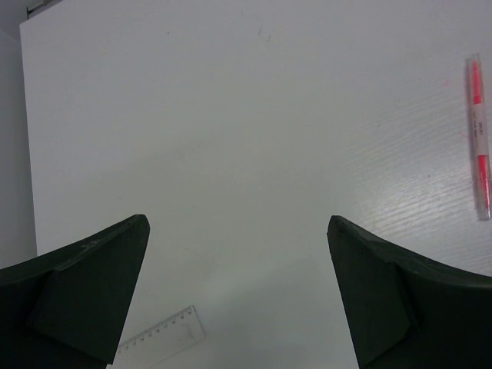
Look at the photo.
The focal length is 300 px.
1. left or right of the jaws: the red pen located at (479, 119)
Right.
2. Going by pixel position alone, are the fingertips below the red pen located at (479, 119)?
Yes.
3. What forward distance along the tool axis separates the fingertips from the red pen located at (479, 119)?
Approx. 0.136 meters.
